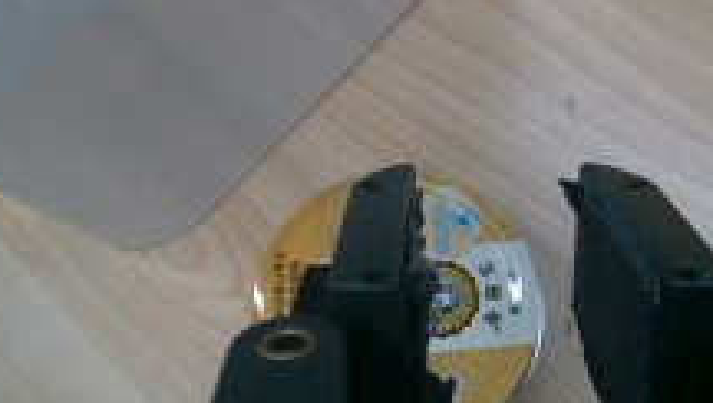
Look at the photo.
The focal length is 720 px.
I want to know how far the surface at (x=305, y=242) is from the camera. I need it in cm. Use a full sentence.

The surface at (x=305, y=242) lies at roughly 18.1 centimetres from the camera.

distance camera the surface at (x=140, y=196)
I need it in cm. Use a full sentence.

The image puts the surface at (x=140, y=196) at a depth of 19.1 centimetres.

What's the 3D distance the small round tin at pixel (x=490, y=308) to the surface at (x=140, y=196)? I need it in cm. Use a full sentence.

The real-world distance between the small round tin at pixel (x=490, y=308) and the surface at (x=140, y=196) is approximately 9.3 centimetres.

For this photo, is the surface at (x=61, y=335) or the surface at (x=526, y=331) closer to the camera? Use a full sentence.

Between the surface at (x=61, y=335) and the surface at (x=526, y=331), the one more in the foreground is the surface at (x=526, y=331).

